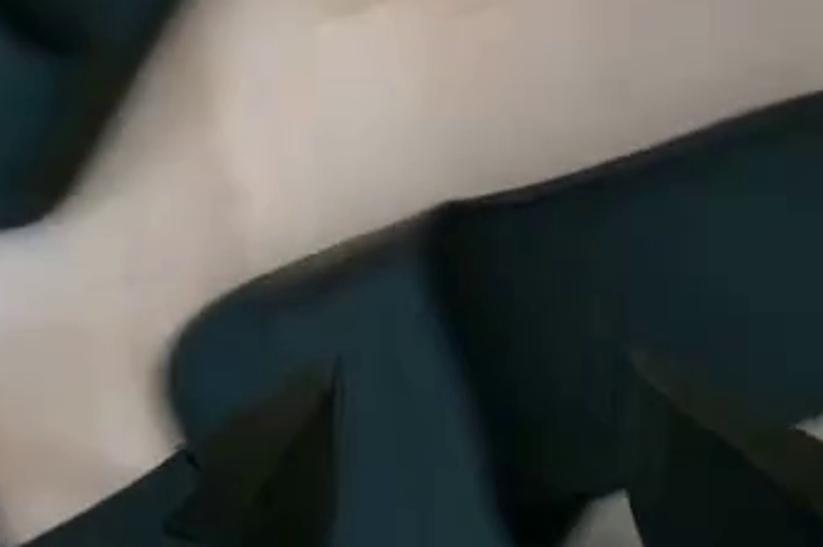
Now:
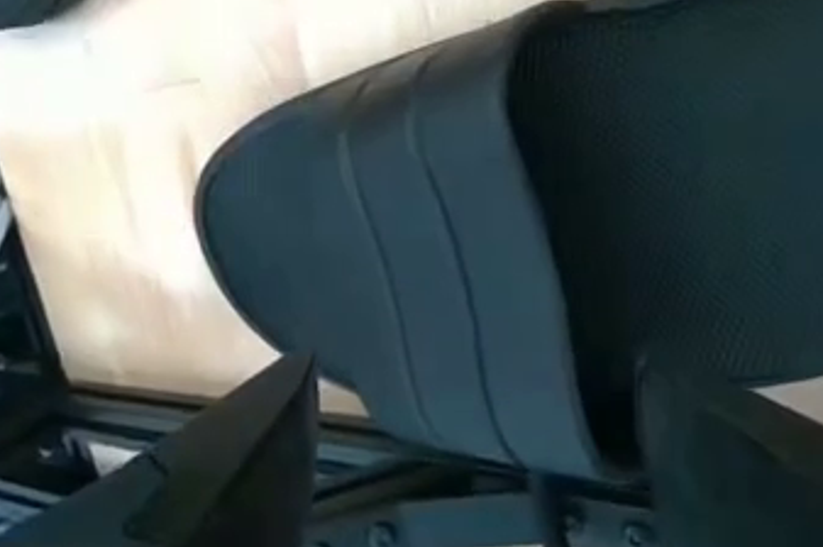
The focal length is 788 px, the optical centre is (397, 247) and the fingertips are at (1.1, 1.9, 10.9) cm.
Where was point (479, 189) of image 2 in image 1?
[401, 341]
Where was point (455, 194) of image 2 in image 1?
[382, 346]
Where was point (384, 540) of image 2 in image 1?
out of view
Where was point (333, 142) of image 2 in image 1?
[283, 313]
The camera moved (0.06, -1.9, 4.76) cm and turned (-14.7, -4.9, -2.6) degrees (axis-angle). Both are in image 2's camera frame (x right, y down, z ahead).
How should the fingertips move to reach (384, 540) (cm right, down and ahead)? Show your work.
Same point in image 1: out of view, so can't triangulate
Depth by eye ≈ 23.1 cm
Right of the camera = (x − centre x) × depth ÷ focal length = (384 − 397) × 23.1 ÷ 788 = -0.4 cm
Down from the camera = (y − centre y) × depth ÷ focal length = (540 − 247) × 23.1 ÷ 788 = 8.6 cm
Offset = (right, down, depth) − fingertips = (-0.4, 8.6, 23.1) − (1.1, 1.9, 10.9) = (-1.5, 6.7, 12.2) cm
Between the fingers? no
